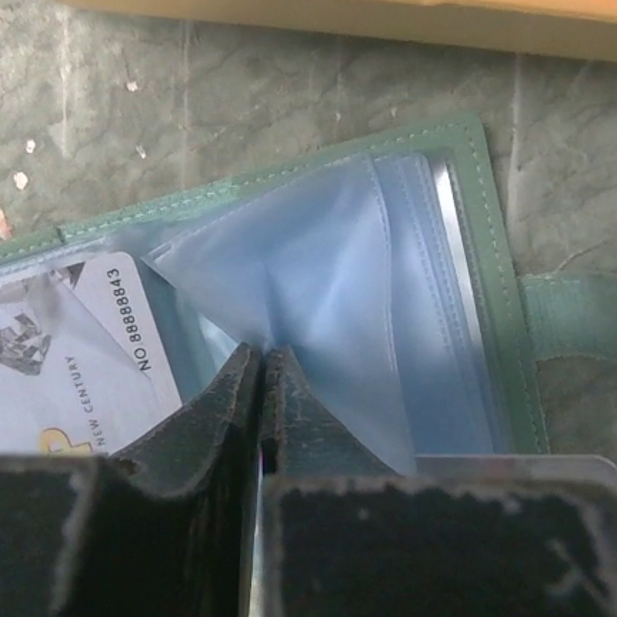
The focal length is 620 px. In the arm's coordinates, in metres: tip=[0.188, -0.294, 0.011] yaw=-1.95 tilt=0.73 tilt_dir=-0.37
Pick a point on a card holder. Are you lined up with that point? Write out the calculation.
Card holder: at (266, 244)
Going straight down, the gripper lands at: (268, 350)
Error right in the picture ≈ 0.000 m
Error up in the picture ≈ 0.028 m
Picture right, in the arm's axes = (cos(yaw), sin(yaw)) = (cos(-1.95), sin(-1.95)) = (-0.370, -0.929)
Picture up, in the arm's axes = (-sin(yaw), cos(yaw)) = (0.929, -0.370)
Move = error right · picture right + error up · picture up = 0.000 · (-0.370, -0.929) + 0.028 · (0.929, -0.370) = (0.026, -0.010) m
Goal = tip + move = (0.188, -0.294) + (0.026, -0.010) = (0.214, -0.304) m
Length of the move = √(0.026² + (-0.010)²) = 0.028 m
Lined up (within 0.02 m)? 0.028 ≥ 0.02, so no
